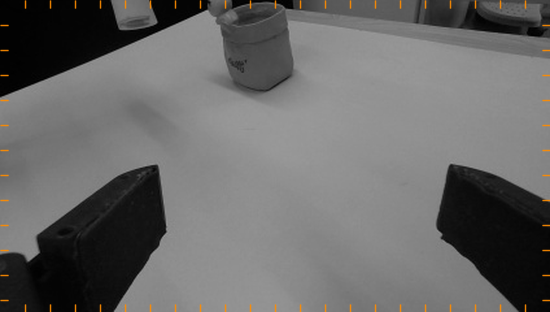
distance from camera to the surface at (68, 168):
291 mm
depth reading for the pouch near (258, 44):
295 mm
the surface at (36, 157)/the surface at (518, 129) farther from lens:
the surface at (36, 157)
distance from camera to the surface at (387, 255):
164 mm
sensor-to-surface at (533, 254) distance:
64 mm
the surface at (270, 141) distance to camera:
261 mm
